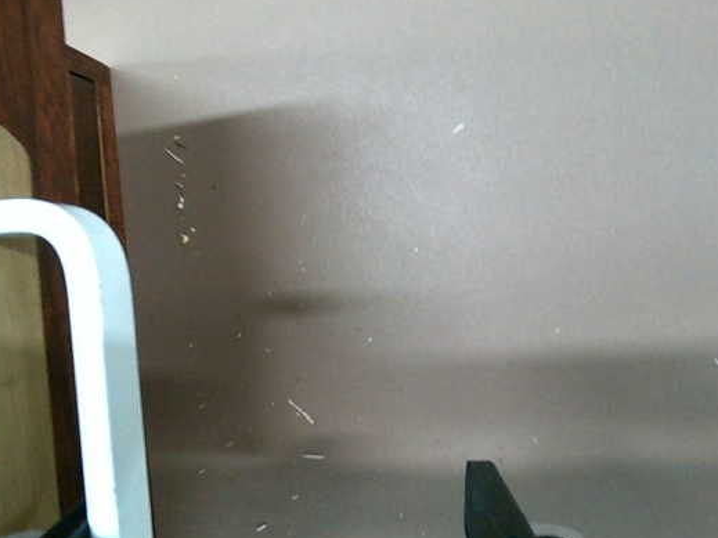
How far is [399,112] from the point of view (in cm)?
24.0

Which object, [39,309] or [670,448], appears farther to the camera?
[670,448]

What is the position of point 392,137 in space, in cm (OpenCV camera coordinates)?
(1.5, -5.9, 24.1)

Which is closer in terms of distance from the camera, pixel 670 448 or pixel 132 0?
pixel 670 448

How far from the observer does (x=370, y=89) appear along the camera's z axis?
0.243 meters

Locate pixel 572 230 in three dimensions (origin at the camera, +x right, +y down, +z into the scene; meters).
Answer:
(0.089, -0.016, 0.226)

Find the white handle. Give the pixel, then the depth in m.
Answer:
(90, 379), 0.112 m

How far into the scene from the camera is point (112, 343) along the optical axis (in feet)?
0.376

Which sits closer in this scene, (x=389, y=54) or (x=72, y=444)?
(x=72, y=444)

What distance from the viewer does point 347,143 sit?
0.246 metres

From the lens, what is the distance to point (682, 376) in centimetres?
21.8

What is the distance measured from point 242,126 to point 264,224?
0.159ft

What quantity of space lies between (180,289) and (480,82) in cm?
17.3

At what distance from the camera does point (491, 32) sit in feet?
0.753

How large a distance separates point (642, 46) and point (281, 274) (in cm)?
18.1

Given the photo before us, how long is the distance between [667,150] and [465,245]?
0.087 m

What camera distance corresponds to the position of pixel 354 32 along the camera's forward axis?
9.57 inches

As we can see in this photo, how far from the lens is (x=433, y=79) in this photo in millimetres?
236
